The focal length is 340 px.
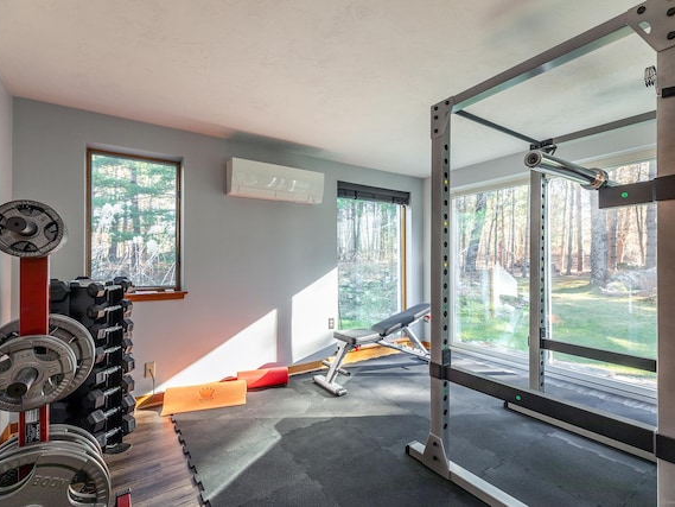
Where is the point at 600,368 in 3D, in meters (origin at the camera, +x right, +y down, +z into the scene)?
(2.36, 1.03, 2.99)

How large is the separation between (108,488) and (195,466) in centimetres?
68

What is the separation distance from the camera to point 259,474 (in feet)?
5.99

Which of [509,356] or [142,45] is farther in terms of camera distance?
[509,356]

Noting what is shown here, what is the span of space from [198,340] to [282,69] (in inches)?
87.2

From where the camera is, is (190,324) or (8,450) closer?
(8,450)

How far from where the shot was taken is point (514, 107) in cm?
242

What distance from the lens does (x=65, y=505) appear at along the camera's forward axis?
1242 mm

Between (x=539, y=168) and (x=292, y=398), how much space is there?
8.01ft

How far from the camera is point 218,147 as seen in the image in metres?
3.02

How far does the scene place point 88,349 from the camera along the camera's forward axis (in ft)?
4.74

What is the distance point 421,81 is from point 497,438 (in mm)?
2308

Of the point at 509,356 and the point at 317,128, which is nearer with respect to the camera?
the point at 317,128

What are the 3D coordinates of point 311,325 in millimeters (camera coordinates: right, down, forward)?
(-275, 765, 3567)

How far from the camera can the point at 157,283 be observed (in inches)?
112

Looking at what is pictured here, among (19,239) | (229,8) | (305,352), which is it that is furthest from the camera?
(305,352)

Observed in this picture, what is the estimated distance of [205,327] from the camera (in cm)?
294

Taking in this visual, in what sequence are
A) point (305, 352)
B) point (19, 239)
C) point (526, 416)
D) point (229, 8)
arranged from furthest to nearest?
1. point (305, 352)
2. point (526, 416)
3. point (229, 8)
4. point (19, 239)

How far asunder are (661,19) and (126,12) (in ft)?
6.50

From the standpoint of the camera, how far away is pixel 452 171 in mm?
4200

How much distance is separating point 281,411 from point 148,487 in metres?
1.00

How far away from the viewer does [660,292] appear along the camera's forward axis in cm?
100

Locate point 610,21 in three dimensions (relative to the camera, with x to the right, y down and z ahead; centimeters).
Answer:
(91, -77, 111)
